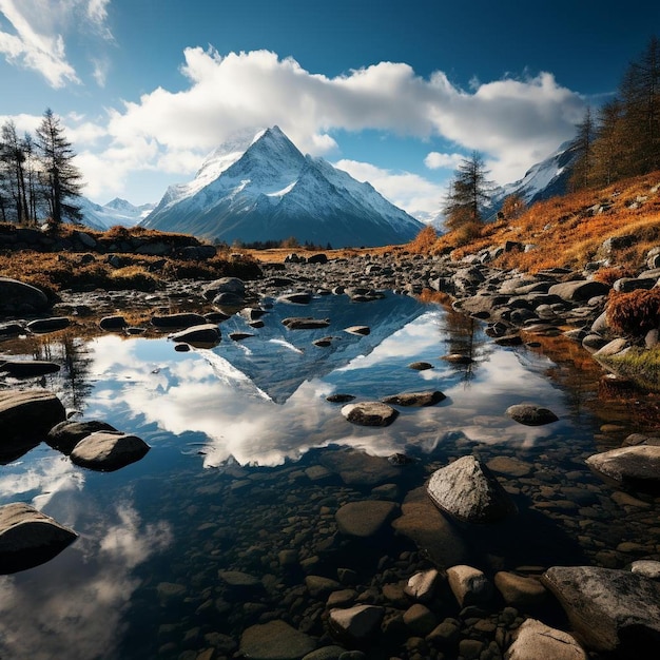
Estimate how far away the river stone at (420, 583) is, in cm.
329.9
